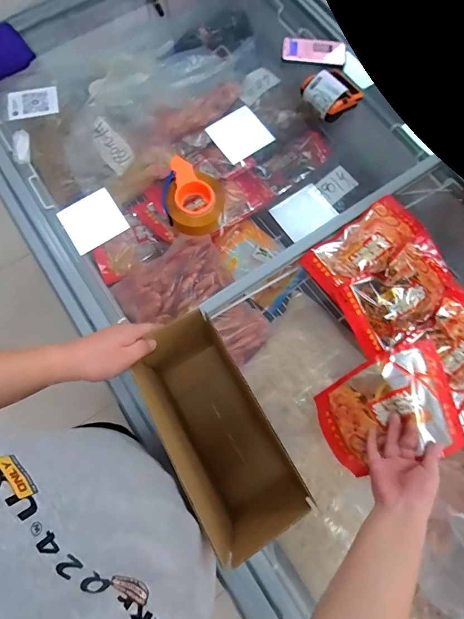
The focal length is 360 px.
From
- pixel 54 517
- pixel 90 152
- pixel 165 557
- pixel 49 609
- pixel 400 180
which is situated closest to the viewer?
pixel 49 609

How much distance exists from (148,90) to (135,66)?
0.071m

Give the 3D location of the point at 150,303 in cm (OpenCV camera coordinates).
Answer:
(-19.7, -1.4, 88.1)

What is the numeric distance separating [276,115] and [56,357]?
0.946 metres

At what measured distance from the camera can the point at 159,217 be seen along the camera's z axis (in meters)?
1.028

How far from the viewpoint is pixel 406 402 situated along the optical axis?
1.908 feet

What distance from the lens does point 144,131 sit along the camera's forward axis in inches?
39.22

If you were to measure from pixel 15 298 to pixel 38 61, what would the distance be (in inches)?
39.74

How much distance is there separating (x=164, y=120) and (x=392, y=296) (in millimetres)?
778

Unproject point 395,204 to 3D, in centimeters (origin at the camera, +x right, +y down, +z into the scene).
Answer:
(35.8, -23.0, 79.3)

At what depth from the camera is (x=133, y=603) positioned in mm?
238

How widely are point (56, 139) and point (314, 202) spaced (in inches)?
29.38

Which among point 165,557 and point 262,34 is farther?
point 262,34

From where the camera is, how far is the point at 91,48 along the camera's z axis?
3.506 feet

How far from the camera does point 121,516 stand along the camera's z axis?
1.015 ft

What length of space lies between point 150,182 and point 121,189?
0.084m

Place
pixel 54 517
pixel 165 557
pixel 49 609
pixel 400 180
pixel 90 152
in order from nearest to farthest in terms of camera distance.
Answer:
pixel 49 609
pixel 54 517
pixel 165 557
pixel 400 180
pixel 90 152

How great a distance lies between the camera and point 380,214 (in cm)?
78.3

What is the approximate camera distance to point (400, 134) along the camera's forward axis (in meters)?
0.918

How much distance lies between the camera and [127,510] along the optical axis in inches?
12.63

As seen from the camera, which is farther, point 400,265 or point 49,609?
point 400,265

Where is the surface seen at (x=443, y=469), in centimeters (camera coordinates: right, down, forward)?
(43.8, 33.2, 75.0)

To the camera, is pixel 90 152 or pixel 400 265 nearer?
pixel 400 265
